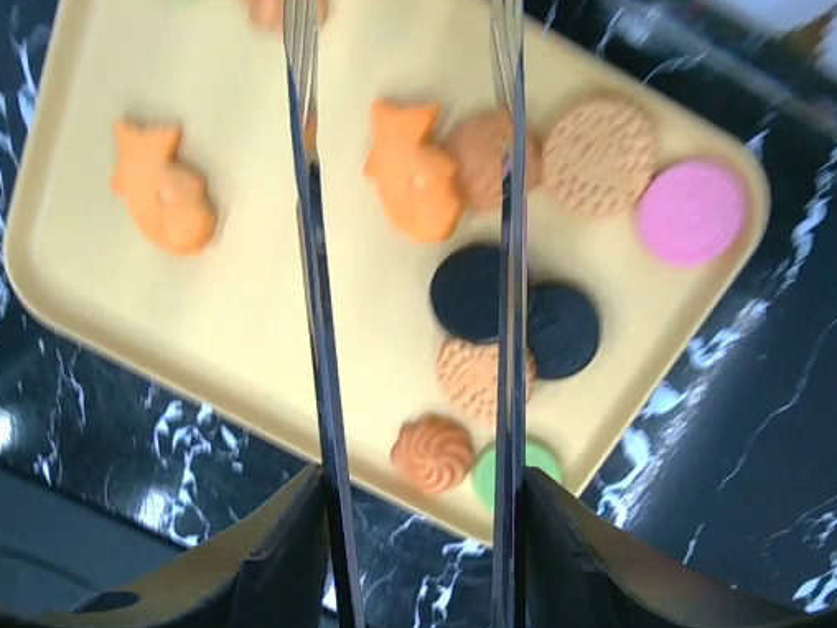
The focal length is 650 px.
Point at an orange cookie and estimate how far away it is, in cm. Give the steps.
Position in the image: (600, 149)
Edge pixels: (563, 117), (639, 194)
Span in the image = √((639 − 563)² + (194 − 117)²) = 108 px
Actual span ≈ 4.5 cm
Distance = focal length × actual span / span in the image = 650 × 4.5 / 108 = 27.1 cm
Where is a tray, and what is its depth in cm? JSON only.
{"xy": [213, 325], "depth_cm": 32.3}
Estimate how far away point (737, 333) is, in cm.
30.0
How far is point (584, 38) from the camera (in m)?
0.263
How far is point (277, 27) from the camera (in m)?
0.268
